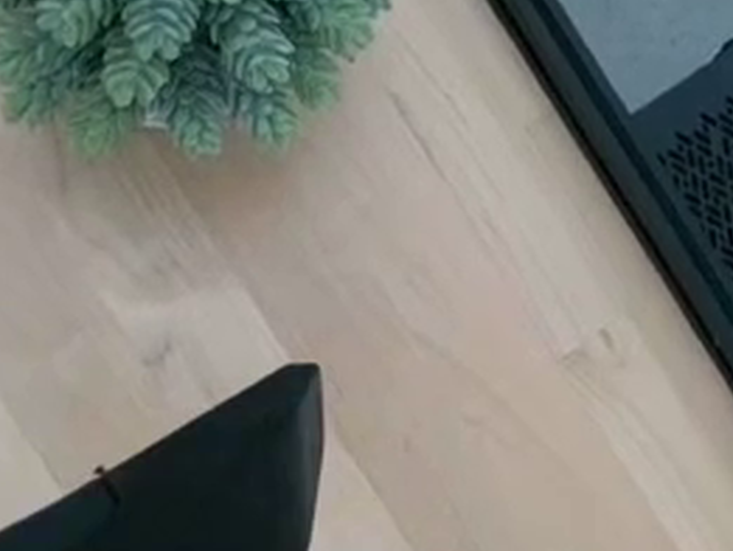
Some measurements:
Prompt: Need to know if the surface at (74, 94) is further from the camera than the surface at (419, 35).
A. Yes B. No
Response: B

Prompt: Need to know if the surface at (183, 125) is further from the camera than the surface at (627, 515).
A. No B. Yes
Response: A

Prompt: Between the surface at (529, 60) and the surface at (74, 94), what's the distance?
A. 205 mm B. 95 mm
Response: A

